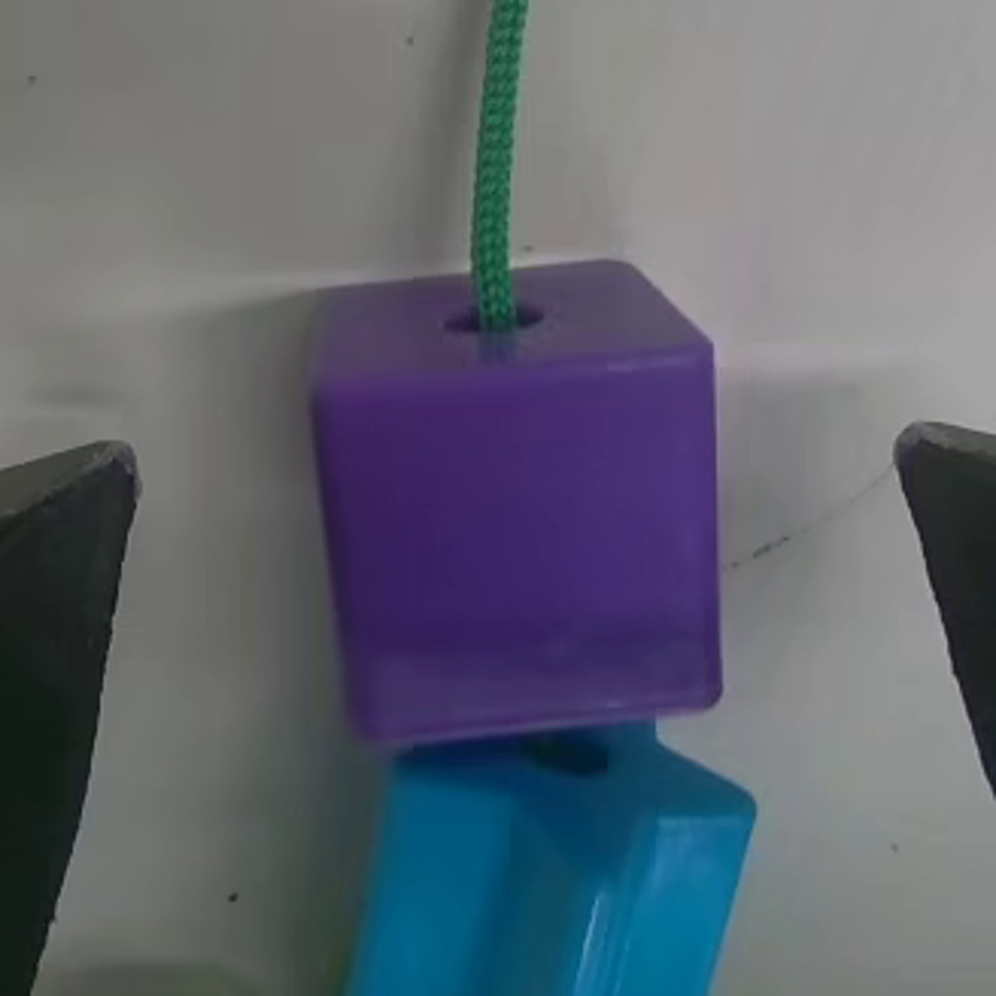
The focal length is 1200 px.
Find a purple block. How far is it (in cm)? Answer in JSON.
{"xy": [517, 487], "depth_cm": 8.7}
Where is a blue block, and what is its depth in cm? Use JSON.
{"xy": [557, 869], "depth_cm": 9.3}
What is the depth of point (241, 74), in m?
0.104
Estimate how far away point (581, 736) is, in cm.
10.6
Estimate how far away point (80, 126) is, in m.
0.105
